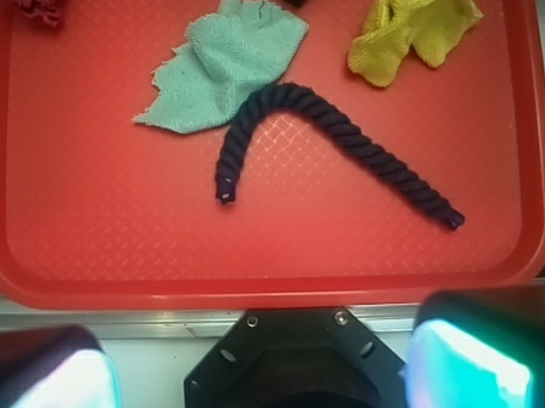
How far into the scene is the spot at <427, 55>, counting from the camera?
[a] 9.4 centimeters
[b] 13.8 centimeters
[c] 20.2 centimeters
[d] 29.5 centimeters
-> [d]
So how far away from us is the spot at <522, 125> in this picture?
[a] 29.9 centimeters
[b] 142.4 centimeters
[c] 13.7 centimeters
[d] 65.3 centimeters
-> [a]
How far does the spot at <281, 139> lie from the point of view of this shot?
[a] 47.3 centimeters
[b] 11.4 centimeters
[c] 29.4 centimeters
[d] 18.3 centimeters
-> [c]
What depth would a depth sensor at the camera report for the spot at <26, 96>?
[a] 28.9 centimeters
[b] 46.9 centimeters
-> [a]
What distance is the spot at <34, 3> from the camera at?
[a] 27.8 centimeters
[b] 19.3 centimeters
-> [a]
